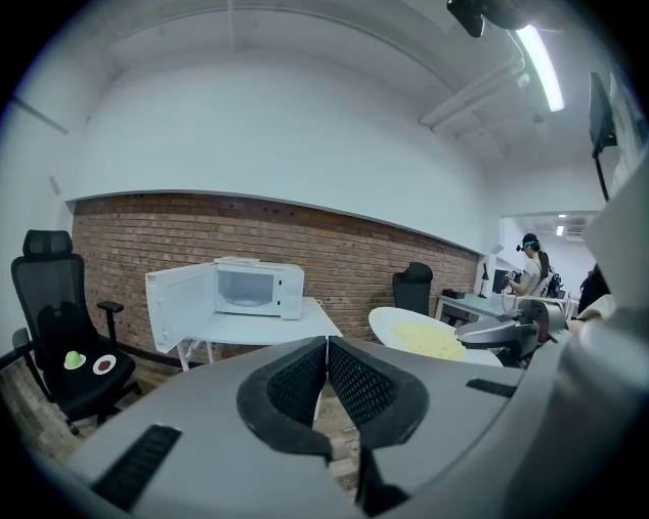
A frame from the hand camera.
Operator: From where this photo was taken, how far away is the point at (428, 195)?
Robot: 1336 millimetres
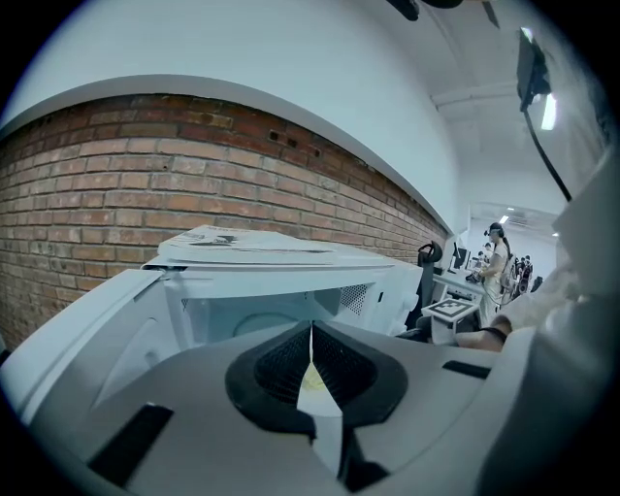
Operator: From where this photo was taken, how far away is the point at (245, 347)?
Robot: 64 millimetres
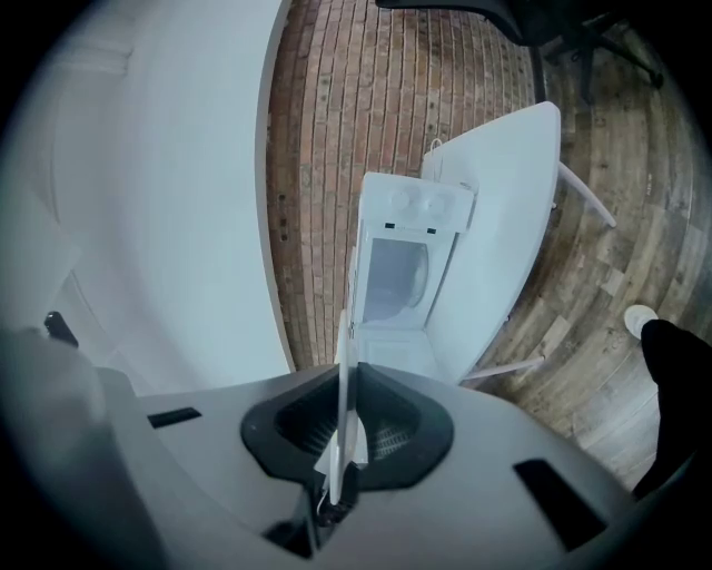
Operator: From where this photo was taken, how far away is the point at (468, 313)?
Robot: 334 millimetres
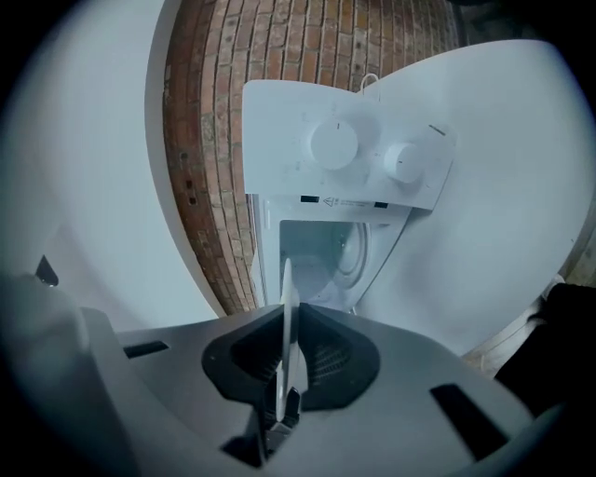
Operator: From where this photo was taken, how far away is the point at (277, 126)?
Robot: 93 millimetres
